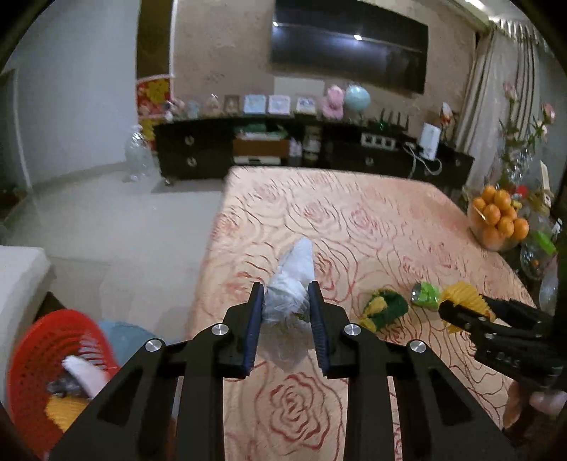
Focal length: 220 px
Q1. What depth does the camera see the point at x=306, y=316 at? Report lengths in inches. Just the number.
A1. 4.3

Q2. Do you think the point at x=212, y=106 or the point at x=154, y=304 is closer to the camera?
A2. point at x=154, y=304

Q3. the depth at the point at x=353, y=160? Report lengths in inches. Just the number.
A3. 48.7

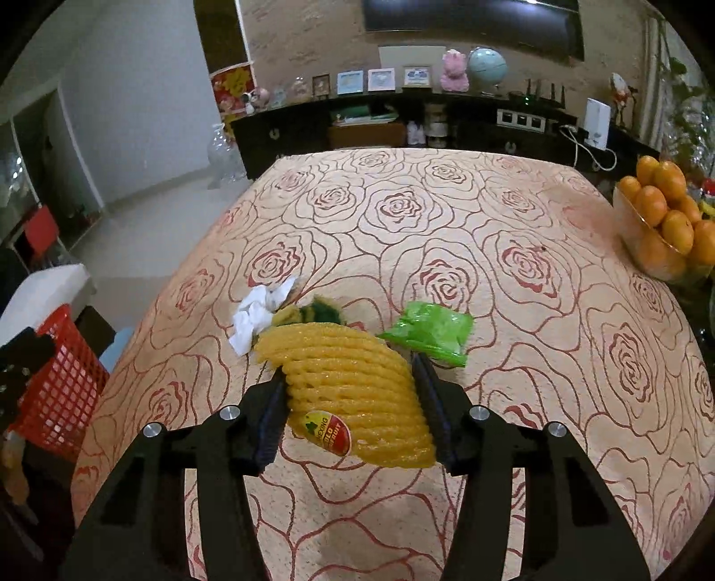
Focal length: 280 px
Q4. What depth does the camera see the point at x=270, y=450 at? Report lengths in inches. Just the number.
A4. 2.8

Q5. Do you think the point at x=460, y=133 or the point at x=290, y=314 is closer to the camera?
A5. point at x=290, y=314

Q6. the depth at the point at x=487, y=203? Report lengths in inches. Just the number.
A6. 12.4

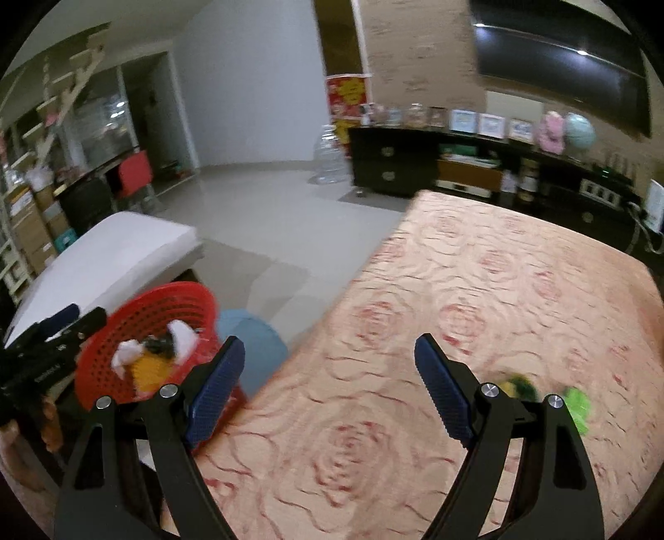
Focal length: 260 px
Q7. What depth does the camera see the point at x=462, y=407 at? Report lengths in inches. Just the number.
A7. 2.6

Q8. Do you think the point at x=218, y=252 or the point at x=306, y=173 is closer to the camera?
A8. point at x=218, y=252

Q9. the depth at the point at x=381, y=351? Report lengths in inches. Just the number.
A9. 9.9

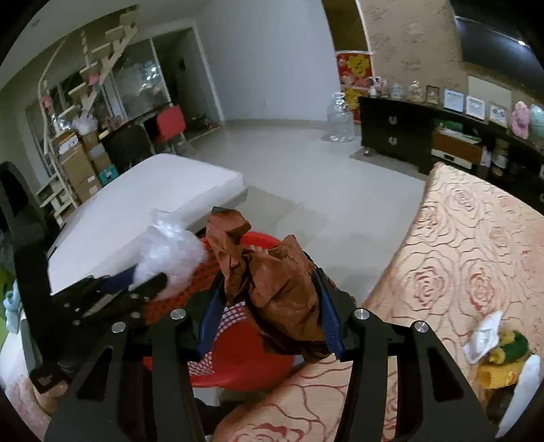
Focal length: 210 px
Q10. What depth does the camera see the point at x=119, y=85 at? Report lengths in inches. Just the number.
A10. 79.6

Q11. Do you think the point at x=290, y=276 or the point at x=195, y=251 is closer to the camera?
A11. point at x=290, y=276

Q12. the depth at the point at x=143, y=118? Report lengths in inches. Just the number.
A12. 81.3

